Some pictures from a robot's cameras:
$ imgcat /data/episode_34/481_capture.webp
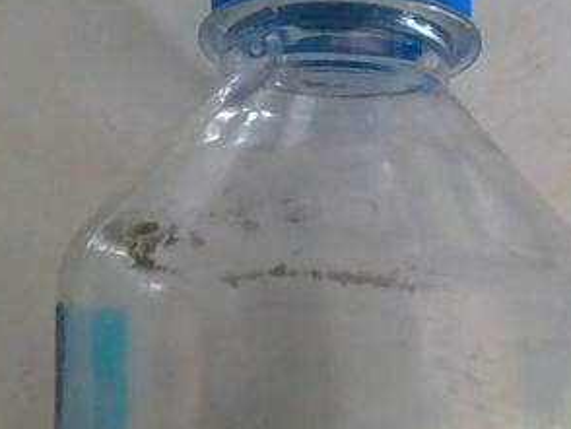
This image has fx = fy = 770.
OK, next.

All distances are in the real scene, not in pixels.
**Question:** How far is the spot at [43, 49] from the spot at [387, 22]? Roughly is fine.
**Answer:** 6 centimetres

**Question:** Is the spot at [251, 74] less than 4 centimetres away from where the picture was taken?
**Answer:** No

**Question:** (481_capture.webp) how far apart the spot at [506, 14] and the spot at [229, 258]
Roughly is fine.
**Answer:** 8 centimetres

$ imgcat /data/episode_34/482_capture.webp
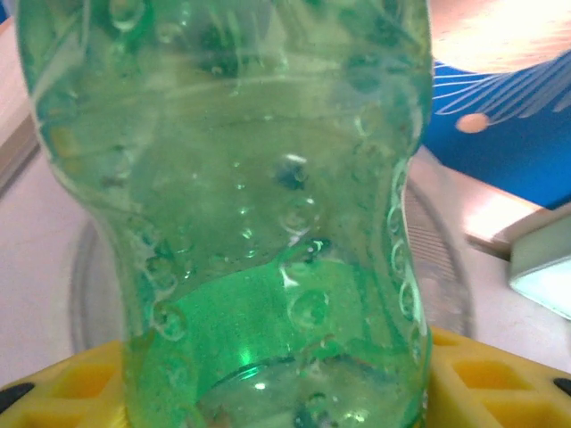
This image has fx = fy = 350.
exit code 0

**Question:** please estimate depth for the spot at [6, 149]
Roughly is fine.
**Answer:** 49 centimetres

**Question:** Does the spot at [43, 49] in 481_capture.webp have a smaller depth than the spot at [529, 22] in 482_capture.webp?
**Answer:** Yes

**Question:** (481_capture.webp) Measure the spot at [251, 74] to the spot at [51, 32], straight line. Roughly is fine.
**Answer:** 5 centimetres

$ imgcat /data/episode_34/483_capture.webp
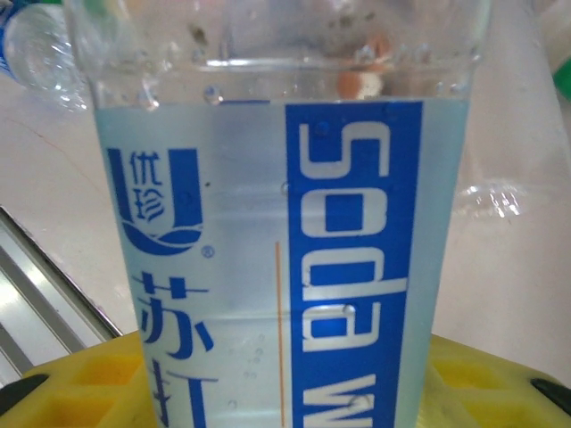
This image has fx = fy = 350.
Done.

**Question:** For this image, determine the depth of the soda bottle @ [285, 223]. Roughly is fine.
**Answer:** 5 centimetres

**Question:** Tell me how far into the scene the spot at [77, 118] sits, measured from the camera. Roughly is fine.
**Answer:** 26 centimetres

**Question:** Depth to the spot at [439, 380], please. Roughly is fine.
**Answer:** 6 centimetres

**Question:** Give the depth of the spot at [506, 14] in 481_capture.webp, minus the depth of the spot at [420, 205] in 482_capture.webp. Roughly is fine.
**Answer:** -18 centimetres

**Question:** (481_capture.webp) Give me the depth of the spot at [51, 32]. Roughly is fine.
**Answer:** 12 centimetres

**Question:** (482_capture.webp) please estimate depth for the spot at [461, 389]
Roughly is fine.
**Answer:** 6 centimetres

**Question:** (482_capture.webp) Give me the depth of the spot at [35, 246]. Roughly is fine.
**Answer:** 44 centimetres

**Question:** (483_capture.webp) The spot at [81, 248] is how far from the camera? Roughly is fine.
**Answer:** 23 centimetres

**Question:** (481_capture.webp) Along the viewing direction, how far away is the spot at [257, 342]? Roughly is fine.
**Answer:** 6 centimetres

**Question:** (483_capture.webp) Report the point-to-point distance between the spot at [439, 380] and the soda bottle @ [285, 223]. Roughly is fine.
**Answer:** 4 centimetres

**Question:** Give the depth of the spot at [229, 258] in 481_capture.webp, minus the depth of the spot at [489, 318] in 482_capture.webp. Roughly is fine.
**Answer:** -53 centimetres

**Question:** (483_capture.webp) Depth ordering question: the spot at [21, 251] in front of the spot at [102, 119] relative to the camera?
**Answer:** No

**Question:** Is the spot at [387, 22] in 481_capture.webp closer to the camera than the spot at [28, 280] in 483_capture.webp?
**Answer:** Yes

